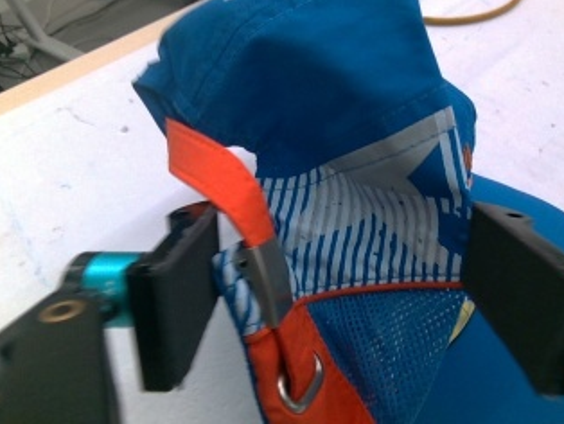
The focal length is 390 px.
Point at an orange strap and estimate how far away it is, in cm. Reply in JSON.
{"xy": [203, 164], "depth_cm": 9.7}
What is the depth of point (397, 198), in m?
0.107
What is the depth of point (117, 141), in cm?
28.3
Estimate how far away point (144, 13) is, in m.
1.761
